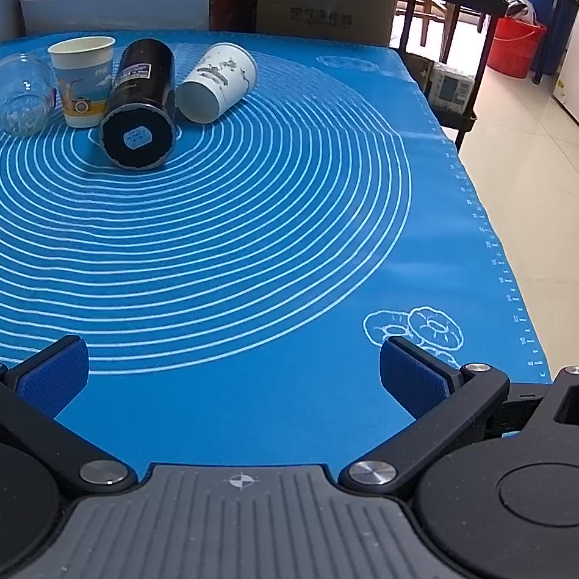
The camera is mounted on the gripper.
What's the actual width across the white paper cup at (224,75)? Tell me briefly.
Around 5.7cm across.
Between the red bucket at (515,41) and the white paper cup at (224,75), what's the distance? Answer in a sentence.
They're about 210.3cm apart.
depth of the white paper cup at (224,75)
Answer in a sentence.
The depth is 43.7cm.
